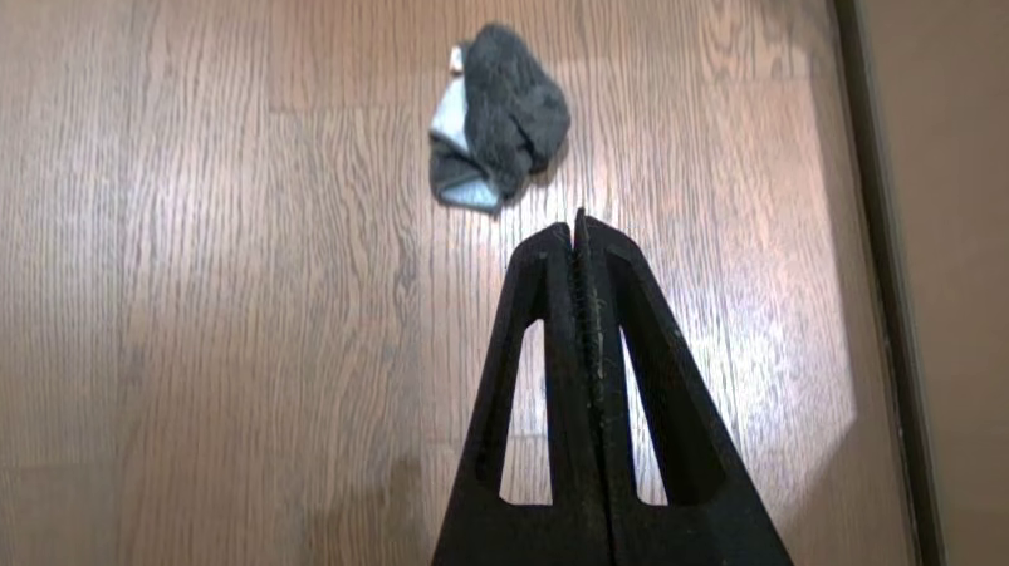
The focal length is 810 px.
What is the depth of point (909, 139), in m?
0.589
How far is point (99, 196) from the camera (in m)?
0.703
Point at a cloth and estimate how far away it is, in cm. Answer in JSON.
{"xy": [496, 118], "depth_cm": 64.4}
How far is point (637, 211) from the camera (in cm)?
68.5
